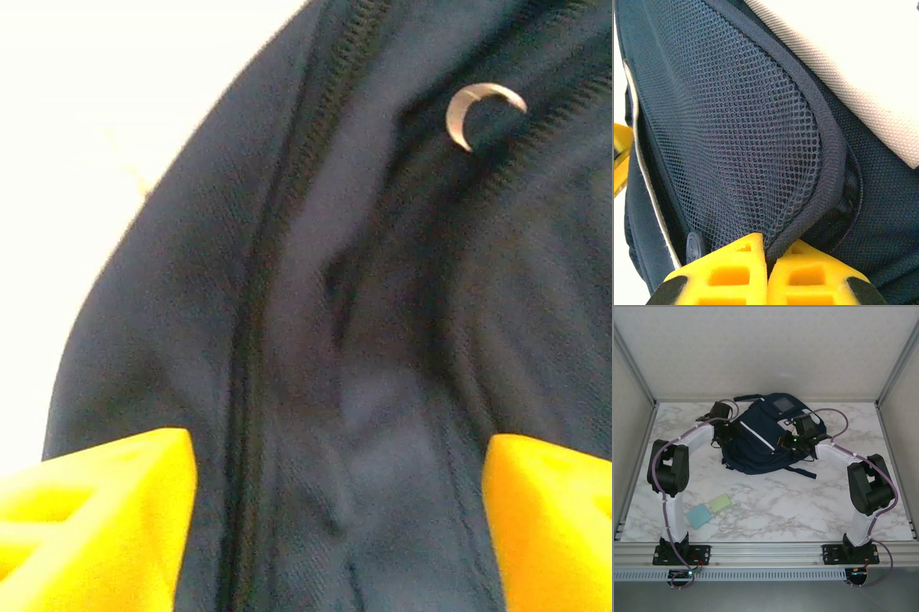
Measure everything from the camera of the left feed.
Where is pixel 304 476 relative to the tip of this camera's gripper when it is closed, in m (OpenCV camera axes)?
(-0.008, 0.012, 0.043)

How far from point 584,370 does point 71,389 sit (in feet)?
0.432

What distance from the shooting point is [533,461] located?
7.6 cm

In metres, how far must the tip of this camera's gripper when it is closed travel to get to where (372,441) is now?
0.052

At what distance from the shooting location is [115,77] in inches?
4.73

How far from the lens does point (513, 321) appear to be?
0.435ft

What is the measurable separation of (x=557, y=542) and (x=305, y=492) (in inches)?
3.23

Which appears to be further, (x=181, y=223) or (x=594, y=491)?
(x=181, y=223)

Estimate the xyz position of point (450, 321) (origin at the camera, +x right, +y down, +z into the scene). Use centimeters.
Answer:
(4.0, 0.4, 13.7)

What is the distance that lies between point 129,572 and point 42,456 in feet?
0.221

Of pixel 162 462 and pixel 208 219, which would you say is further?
pixel 208 219

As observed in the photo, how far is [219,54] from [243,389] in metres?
0.085

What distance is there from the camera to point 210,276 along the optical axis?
124 millimetres

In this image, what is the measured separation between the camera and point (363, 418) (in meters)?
0.142

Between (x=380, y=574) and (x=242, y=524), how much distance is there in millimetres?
46

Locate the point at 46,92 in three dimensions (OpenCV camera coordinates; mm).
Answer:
(-59, -49, 117)

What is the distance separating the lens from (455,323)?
13.6 centimetres

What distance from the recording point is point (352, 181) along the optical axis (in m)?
0.123

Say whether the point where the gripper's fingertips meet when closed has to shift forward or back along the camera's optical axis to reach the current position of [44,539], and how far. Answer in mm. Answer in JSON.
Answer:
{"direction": "back", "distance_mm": 33}

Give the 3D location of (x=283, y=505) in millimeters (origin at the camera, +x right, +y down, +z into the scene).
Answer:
(-6, 54, 134)

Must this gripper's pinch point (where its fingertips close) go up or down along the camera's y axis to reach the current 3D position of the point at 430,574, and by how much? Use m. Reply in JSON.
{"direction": "down", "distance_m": 0.045}

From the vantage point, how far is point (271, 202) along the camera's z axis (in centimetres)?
11.9

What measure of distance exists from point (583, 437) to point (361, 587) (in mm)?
76

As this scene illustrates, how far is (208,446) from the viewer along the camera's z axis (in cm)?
13.0
